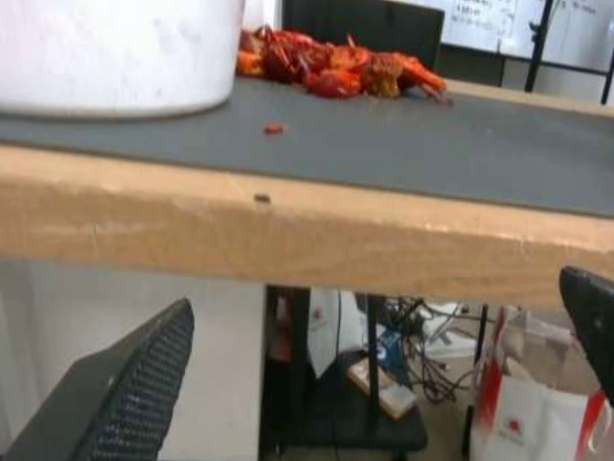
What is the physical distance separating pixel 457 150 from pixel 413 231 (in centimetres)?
12.6

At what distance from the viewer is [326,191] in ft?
0.57

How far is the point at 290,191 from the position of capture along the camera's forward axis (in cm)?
16.8

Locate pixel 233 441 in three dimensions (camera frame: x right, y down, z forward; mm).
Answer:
(-170, 366, 1013)

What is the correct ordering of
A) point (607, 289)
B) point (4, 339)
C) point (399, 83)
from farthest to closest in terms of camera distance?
point (4, 339)
point (399, 83)
point (607, 289)

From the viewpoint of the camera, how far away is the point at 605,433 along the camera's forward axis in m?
0.97

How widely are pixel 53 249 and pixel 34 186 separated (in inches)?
0.65

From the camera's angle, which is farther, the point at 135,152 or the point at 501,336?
the point at 501,336

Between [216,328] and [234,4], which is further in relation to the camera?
[216,328]

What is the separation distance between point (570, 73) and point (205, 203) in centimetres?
314.9

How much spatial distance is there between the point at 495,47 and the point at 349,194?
2.67 metres

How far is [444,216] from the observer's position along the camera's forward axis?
6.52 inches

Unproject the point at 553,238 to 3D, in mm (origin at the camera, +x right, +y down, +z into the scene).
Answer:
(94, 2, 162)

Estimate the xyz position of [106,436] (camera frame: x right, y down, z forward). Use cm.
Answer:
(-3.6, 2.7, 7.9)

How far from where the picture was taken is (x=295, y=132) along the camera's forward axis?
0.809 ft

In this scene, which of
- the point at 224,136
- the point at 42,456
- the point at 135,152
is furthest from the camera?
the point at 224,136

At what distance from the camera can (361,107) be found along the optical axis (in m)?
0.35

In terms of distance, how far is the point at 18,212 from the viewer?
15.0 cm

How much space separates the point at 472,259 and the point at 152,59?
15.8 centimetres

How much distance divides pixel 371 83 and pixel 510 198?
248 mm

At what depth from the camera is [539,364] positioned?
1030 mm

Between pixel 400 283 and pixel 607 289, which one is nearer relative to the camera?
pixel 607 289

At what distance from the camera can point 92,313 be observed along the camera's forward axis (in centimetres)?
90.9
